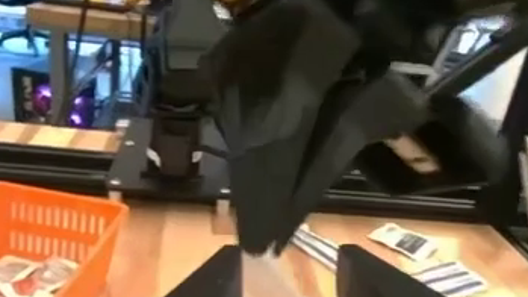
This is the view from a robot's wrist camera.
If the camera pans left, will the orange basket located at (31, 223) drift toward the middle of the frame? Answer: yes
With 12 o'clock as straight ahead, which is closer to the direction of the small packet located at (415, 246) for a viewer at the camera looking where it looks: 9 o'clock or 3 o'clock? Answer: 3 o'clock
